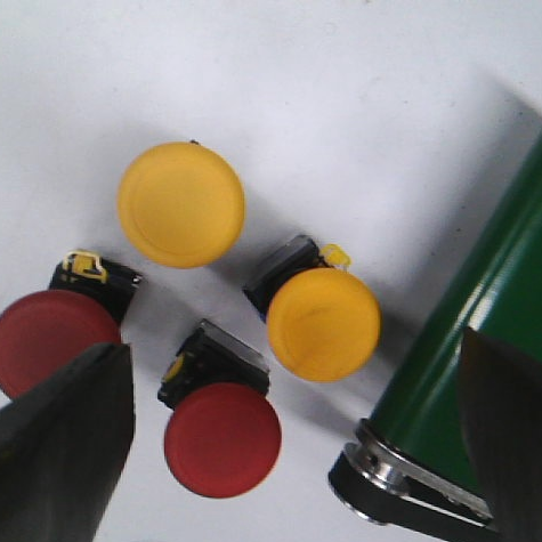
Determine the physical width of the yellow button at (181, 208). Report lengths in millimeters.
38 millimetres
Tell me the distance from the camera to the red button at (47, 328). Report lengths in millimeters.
170 millimetres
